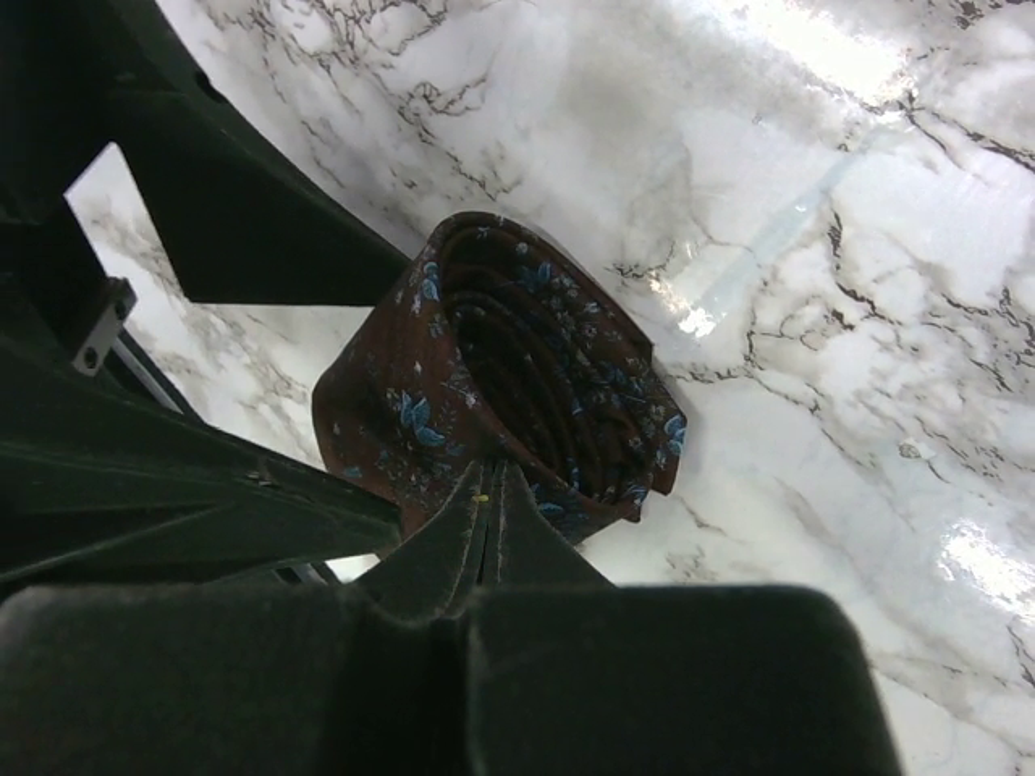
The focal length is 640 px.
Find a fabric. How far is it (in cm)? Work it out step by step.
Pixel: (494, 354)
Edge pixels: (376, 308), (637, 517)
Size in pixels = sqrt((637 - 376)**2 + (517 - 308)**2) = 334 px
True size ~ 8.6 cm
Distance from the camera = focal length * true size / size in pixels = 640 * 8.6 / 334 = 16.5 cm
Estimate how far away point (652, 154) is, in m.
0.171
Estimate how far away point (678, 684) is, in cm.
3.1
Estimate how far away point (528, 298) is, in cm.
18.5
